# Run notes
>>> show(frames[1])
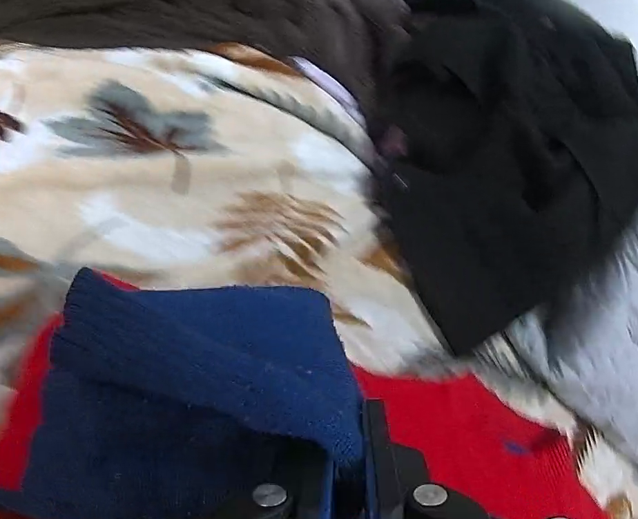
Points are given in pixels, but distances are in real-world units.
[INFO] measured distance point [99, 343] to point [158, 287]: 14.0 centimeters
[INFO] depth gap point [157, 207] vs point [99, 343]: 18.1 centimeters
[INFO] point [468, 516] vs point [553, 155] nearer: point [468, 516]
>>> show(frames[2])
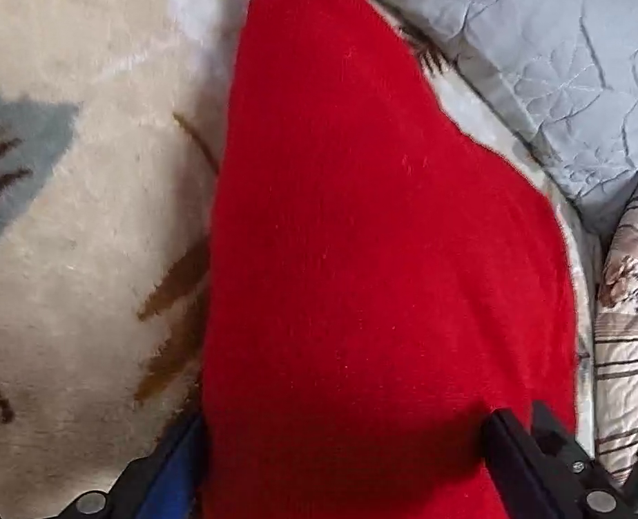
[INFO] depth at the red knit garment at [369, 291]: 10.8 centimeters
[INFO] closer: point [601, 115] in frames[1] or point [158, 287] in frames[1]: point [158, 287] in frames[1]
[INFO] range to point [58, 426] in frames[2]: 9.2 centimeters
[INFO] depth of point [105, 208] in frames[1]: 26.6 centimeters
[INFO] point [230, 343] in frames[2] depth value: 10.8 centimeters
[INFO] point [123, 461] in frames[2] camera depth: 10.1 centimeters
